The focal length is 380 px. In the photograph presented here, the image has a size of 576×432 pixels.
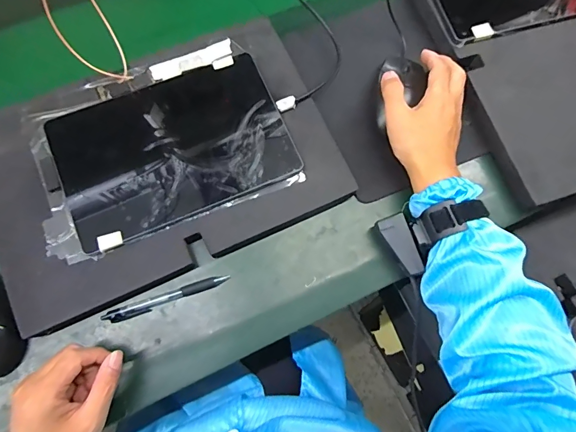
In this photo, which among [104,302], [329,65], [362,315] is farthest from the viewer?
[362,315]

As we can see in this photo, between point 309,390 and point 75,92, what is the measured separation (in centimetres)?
48.4

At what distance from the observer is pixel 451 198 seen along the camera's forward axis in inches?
15.35

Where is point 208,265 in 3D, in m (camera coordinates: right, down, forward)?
(-0.090, 0.056, 0.428)

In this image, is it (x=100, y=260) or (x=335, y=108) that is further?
(x=335, y=108)

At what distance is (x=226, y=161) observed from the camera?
0.422 metres

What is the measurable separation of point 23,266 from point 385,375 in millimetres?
860

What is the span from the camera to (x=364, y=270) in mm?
439

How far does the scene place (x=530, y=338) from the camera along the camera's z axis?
0.337 m

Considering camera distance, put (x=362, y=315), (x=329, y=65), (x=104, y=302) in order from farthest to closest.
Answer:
(x=362, y=315) > (x=329, y=65) > (x=104, y=302)

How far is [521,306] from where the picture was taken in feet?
1.156

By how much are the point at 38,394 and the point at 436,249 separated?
392 millimetres

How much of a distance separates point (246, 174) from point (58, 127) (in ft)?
0.712

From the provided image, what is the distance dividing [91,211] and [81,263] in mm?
54

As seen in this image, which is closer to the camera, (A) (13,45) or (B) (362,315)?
(A) (13,45)

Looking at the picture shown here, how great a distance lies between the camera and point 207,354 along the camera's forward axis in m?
0.403

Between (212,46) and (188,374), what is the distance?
381mm

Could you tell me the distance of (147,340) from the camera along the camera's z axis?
402mm

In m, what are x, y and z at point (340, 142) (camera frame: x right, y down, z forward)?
(0.065, -0.091, 0.476)

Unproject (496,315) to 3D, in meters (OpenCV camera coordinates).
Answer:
(0.191, 0.092, 0.354)

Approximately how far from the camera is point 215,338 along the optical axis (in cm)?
40.7

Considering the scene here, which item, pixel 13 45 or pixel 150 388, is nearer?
pixel 150 388

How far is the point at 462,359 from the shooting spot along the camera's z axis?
373mm
